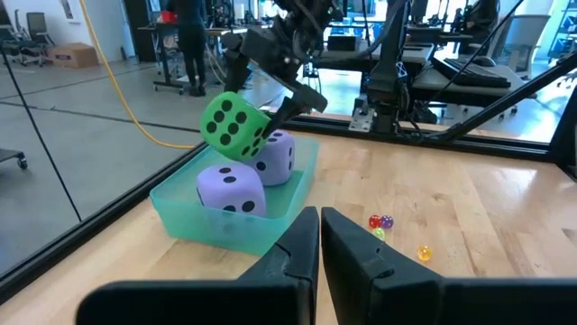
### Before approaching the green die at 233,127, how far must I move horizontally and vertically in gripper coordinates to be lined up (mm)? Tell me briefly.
Go 92 millimeters left and 34 millimeters down.

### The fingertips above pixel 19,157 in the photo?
No.

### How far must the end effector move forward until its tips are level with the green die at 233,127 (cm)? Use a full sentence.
Depth-wise, along the approach, the green die at 233,127 lies in front of the fingers by 30.4 centimeters.

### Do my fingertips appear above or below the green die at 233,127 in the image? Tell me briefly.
In the image, the fingertips are below the green die at 233,127.

